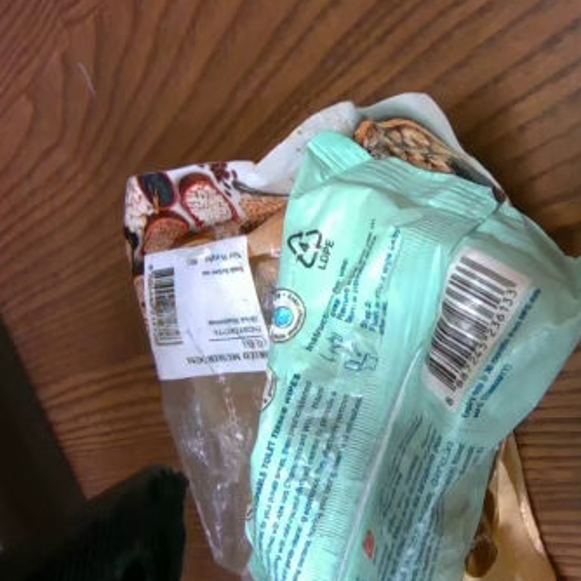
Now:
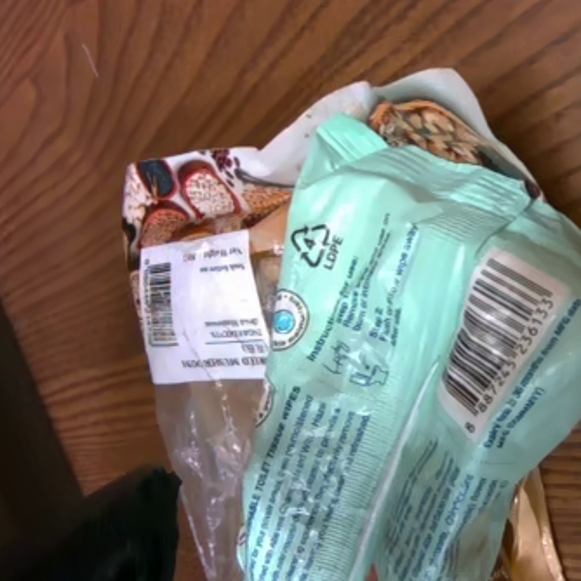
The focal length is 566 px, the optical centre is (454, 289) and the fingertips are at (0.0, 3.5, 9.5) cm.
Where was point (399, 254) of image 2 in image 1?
[384, 255]
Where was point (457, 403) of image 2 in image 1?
[438, 381]
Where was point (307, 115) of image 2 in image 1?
[298, 132]
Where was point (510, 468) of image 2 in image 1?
[486, 435]
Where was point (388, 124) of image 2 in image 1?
[372, 138]
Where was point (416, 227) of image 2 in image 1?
[398, 230]
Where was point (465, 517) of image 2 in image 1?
[448, 479]
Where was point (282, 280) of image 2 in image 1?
[280, 280]
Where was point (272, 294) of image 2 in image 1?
[270, 293]
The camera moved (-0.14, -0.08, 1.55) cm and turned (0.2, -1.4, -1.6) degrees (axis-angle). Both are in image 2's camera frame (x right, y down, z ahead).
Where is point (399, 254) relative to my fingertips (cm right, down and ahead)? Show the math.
In image 1: (384, 255)
Lens distortion: small
Corrected for the turn = (384, 255) rotated by (-0.2, 1.4, 1.6) degrees = (399, 255)
Disparity in y = 255 - 254 = 1 px, too small to triangulate
Depth by eye ~ 10.6 cm
Right of the camera = (x - centre x) * depth / focal length = (399 - 454) * 10.6 / 566 = -1.0 cm
Down from the camera = (y - centre y) * depth / focal length = (254 - 289) * 10.6 / 566 = -0.7 cm
Offset = (right, down, depth) - fingertips = (-1.0, -0.7, 10.6) - (0.0, 3.5, 9.5) = (-1.0, -4.2, 1.1) cm
Between the fingers? no
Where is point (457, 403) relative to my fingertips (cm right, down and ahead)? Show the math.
In image 1: (438, 381)
Lens distortion: small
Corrected for the turn = (438, 381) rotated by (-0.2, 1.4, 1.6) degrees = (449, 383)
Disparity in y = 383 - 403 = -20 px
Pixels from centre = 383 - 289 = 94 px
Depth = (focal length * move down - pixels from centre * move ahead) / disparity = (566 * (-0.08) - 94 * 1.55) / (-20) = (-45.28 - 145.7) / (-20) = -190.98 / (-20) = 9.5 cm
Right of the camera = (x - centre x) * depth / focal length = (457 - 454) * 9.5 / 566 = 0.1 cm
Down from the camera = (y - centre y) * depth / focal length = (403 - 289) * 9.5 / 566 = 1.9 cm
Offset = (right, down, depth) - fingertips = (0.1, 1.9, 9.5) - (0.0, 3.5, 9.5) = (0.1, -1.6, 0.0) cm
Between the fingers? maybe
